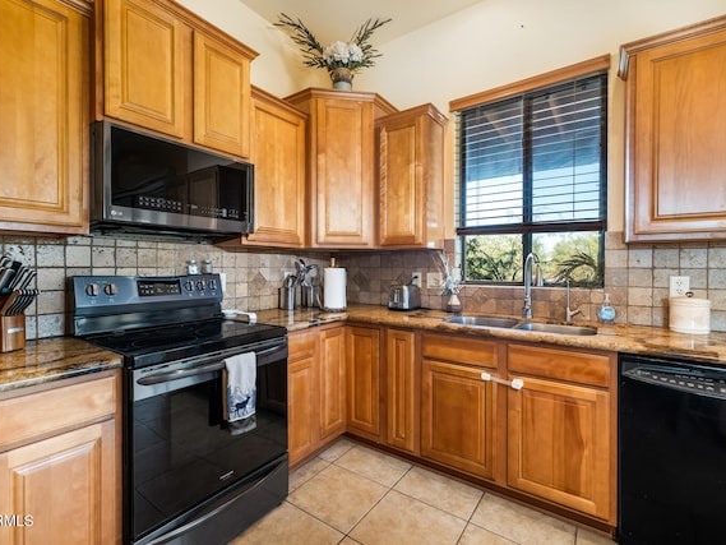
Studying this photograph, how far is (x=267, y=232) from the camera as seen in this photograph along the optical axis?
88.4 inches

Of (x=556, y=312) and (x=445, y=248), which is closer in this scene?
(x=556, y=312)

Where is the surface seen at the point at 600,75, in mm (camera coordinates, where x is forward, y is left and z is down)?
(2203, -1426, -1186)

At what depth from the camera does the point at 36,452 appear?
106 centimetres

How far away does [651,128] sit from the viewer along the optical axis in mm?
1770

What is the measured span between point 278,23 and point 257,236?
1.80m

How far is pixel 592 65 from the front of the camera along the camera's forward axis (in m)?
2.18

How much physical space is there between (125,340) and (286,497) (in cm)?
116

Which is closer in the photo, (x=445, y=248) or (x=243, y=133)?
(x=243, y=133)

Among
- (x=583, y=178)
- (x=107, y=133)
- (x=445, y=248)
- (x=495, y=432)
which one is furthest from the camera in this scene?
(x=445, y=248)

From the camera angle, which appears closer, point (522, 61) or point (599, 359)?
point (599, 359)

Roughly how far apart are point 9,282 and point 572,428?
2.46 metres

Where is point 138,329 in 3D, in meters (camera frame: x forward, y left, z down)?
(1.75, 1.13, 0.29)

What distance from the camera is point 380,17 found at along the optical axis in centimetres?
270

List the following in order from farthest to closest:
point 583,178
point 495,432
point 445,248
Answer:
point 445,248 > point 583,178 > point 495,432

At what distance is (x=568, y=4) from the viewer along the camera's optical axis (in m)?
2.27

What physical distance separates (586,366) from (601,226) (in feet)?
3.20

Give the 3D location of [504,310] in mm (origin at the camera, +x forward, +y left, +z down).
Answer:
(2440, -950, 258)

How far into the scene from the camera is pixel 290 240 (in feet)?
7.85

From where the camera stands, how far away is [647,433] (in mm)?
1529

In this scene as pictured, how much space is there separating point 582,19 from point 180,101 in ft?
7.89

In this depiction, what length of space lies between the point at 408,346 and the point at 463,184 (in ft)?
4.30

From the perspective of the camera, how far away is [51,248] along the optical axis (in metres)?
1.57
